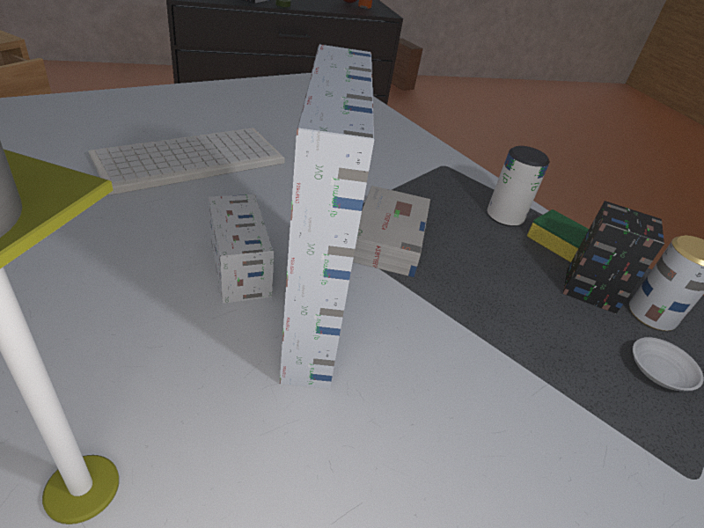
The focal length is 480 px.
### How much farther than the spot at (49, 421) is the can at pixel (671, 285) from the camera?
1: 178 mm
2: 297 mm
2

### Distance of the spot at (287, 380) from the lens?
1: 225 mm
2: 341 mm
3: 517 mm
3

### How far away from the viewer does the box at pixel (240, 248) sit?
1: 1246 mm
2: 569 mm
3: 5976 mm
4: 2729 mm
2

